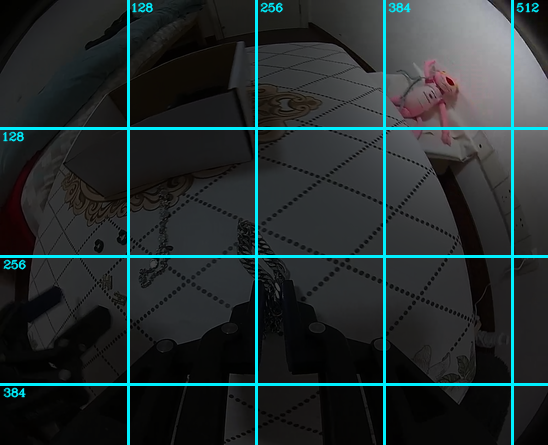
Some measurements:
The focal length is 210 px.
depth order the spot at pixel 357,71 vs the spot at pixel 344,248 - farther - the spot at pixel 357,71
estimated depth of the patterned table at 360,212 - 143 millimeters
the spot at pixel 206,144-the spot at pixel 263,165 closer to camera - the spot at pixel 206,144
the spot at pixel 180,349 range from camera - 63 millimeters
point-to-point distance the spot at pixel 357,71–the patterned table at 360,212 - 233 millimeters
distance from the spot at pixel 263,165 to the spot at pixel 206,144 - 50 millimeters
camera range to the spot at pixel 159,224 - 157 millimeters
